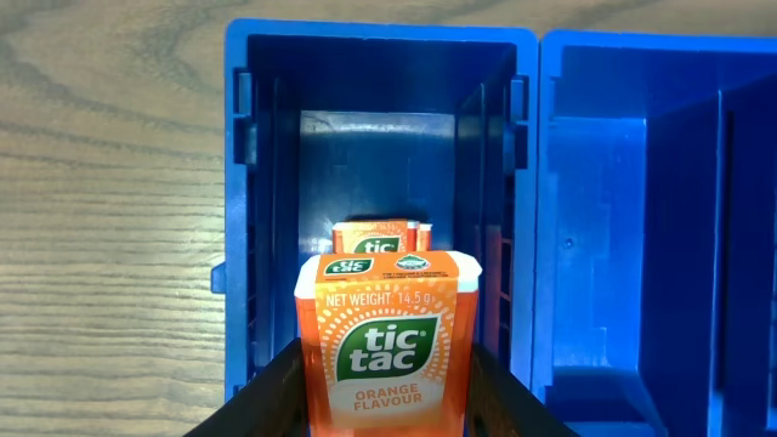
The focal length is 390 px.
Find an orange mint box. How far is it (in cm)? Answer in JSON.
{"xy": [386, 304], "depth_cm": 8.0}
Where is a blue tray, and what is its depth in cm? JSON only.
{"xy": [580, 162], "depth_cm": 20.5}
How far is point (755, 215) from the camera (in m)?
0.15
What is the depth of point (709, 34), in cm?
21.1
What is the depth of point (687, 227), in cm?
18.2
